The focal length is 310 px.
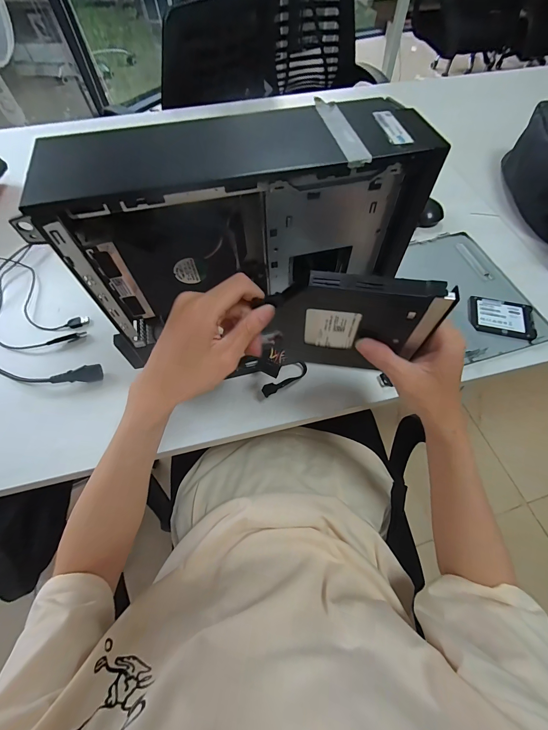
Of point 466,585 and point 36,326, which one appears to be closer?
point 466,585

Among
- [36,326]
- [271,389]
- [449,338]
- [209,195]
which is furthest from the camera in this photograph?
[36,326]

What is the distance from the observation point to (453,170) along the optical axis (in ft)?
2.29

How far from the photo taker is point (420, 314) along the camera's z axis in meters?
0.24

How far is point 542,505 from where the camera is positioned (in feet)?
3.33

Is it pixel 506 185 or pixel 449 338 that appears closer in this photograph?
pixel 449 338

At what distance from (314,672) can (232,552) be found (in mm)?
158

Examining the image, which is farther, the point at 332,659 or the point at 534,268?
the point at 534,268

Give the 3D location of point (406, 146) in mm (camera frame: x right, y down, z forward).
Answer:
(104, -171, 237)

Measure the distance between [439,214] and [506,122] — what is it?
431 millimetres

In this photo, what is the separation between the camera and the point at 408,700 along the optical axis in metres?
0.22

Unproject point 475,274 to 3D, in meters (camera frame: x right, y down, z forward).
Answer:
(0.371, -0.167, 0.554)

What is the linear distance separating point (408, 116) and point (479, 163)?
63.1 cm

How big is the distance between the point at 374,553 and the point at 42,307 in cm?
66.3

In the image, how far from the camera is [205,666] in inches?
10.16

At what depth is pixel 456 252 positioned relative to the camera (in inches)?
22.95

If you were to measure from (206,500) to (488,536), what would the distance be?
0.37 m

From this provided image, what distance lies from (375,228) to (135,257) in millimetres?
236

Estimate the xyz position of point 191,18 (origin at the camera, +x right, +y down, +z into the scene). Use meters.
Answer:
(-0.222, -0.937, 0.836)

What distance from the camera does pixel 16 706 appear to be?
224 millimetres

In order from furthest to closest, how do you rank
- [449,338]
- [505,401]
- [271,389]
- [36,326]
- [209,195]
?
[505,401] > [36,326] > [271,389] > [449,338] > [209,195]

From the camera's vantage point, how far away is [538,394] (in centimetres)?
118.3

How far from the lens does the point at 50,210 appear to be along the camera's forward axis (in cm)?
21.4
